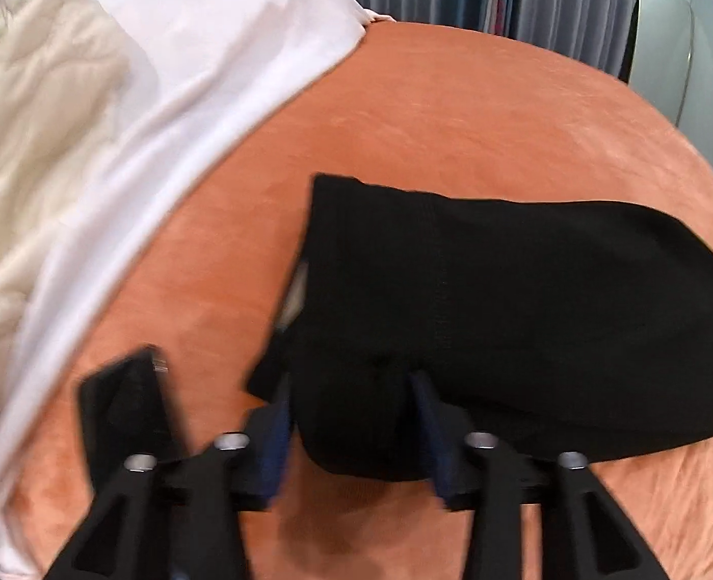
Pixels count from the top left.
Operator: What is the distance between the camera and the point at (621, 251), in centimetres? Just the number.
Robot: 17.0
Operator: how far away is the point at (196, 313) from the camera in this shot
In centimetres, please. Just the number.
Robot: 19.5
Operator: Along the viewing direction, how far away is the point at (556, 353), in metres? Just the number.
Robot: 0.132
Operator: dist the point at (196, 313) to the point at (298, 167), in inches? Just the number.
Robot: 6.9
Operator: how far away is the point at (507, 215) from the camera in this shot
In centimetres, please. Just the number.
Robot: 18.8
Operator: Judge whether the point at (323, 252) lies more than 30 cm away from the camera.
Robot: No
